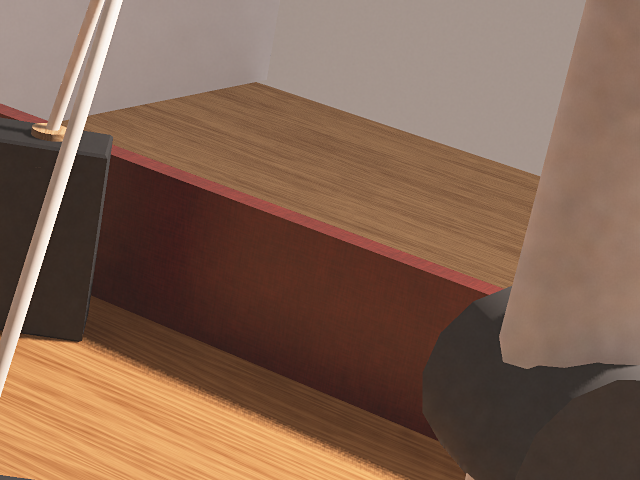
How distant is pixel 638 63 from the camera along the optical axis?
76.9 centimetres

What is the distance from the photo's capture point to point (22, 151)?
48.04 inches

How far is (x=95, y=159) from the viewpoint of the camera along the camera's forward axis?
1224 mm

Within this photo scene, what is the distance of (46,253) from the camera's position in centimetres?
124.5

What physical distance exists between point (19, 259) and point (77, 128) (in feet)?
0.86

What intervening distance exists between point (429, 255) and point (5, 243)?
3217mm

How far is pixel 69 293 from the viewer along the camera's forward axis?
1256 millimetres

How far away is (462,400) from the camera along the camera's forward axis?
84.9 cm

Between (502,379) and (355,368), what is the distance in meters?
0.42

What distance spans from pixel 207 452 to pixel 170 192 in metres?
0.23

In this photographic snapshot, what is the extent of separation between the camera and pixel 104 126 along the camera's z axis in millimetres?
4972

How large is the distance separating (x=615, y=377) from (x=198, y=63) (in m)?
4.68

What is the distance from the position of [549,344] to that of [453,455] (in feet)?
0.32

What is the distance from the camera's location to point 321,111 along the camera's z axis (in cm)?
551.8

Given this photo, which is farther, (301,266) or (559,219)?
(301,266)

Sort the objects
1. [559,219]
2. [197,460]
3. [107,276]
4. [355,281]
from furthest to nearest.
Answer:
[107,276], [355,281], [197,460], [559,219]

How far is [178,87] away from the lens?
5.37 m

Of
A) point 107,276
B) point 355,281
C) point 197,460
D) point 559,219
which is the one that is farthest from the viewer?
point 107,276

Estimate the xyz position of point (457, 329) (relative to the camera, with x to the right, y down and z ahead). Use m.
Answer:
(0.067, 0.043, 0.876)

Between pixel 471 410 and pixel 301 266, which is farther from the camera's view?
pixel 301 266

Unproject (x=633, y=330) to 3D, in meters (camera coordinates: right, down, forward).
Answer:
(0.140, 0.040, 0.806)

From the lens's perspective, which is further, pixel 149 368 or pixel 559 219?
pixel 149 368

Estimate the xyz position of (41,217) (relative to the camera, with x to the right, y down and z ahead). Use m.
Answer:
(-0.153, -0.012, 0.991)
